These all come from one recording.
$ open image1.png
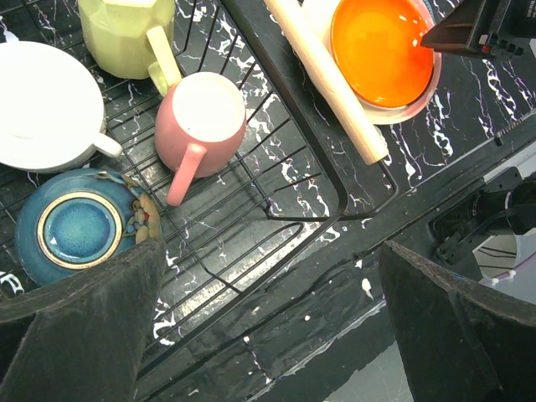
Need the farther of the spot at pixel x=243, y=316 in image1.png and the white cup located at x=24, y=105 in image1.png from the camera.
the spot at pixel x=243, y=316 in image1.png

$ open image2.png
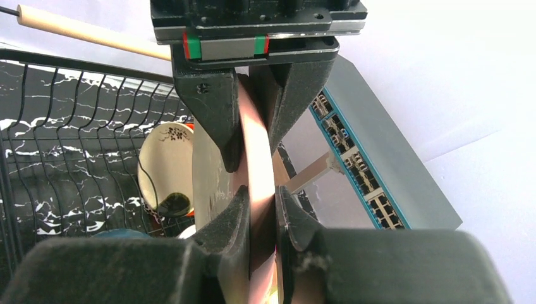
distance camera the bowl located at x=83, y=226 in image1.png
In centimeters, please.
approximately 28.5 centimetres

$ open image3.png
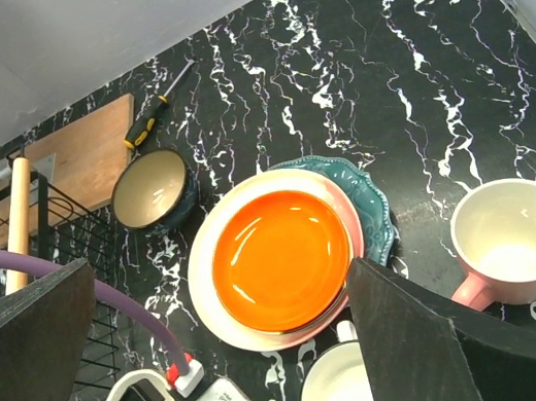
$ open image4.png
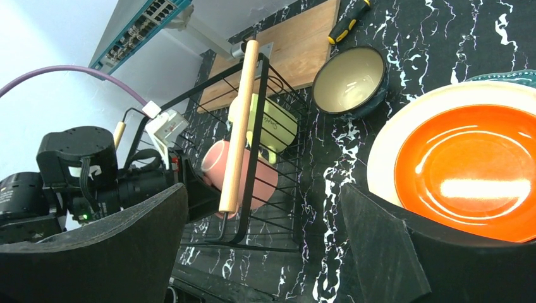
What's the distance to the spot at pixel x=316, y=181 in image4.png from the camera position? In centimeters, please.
approximately 47.0 centimetres

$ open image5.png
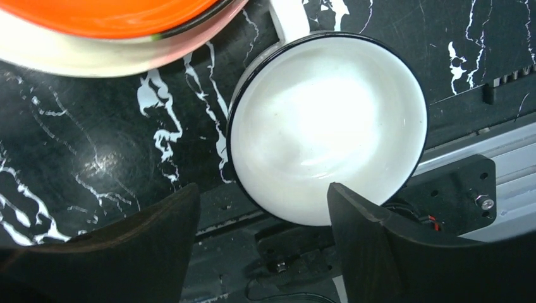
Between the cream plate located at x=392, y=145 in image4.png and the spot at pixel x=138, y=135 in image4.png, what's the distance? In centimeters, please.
approximately 59.0 centimetres

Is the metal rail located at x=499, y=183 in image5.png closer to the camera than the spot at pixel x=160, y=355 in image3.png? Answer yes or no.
yes

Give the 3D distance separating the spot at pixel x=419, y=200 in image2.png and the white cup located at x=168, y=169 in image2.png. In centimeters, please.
approximately 40.3 centimetres

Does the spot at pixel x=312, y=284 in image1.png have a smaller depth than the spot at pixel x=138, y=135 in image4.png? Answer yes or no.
yes

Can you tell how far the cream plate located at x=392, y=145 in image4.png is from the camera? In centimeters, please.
approximately 37.0 centimetres

